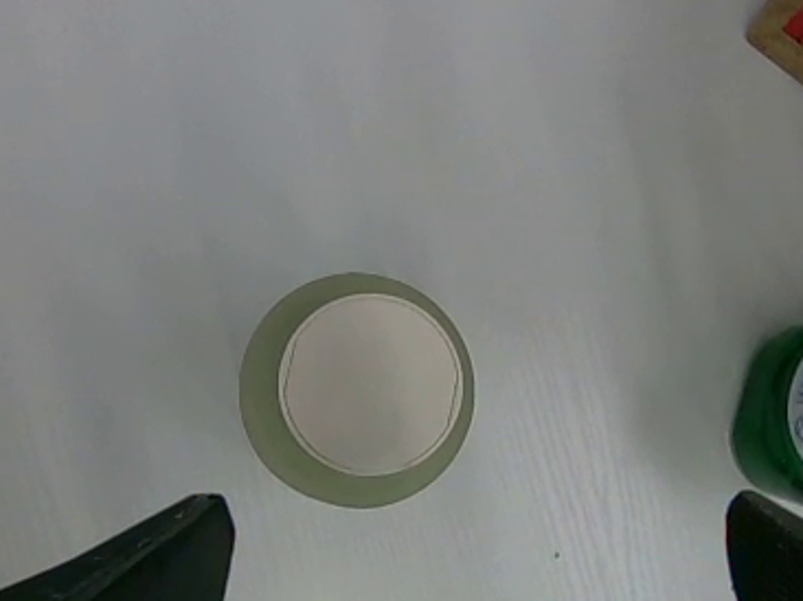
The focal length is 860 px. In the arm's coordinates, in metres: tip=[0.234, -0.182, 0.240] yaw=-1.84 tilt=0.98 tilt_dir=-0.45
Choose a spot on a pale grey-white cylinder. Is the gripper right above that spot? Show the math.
Pale grey-white cylinder: at (356, 389)
Going straight down, the gripper lands at: (343, 493)
Error right in the picture: about -0.013 m
Error up in the picture: about 0.029 m
Picture right, in the arm's axes = (cos(yaw), sin(yaw)) = (cos(-1.84), sin(-1.84)) = (-0.266, -0.964)
Picture up, in the arm's axes = (-sin(yaw), cos(yaw)) = (0.964, -0.266)
Move = error right * picture right + error up * picture up = -0.013 * (-0.266, -0.964) + 0.029 * (0.964, -0.266) = (0.031, 0.005) m
Target = tip + move = (0.234, -0.182) + (0.031, 0.005) = (0.265, -0.177) m
Length of the move = sqrt(0.031^2 + 0.005^2) = 0.031 m
Lined up (within 0.02 m)? 0.031 >= 0.02, so no
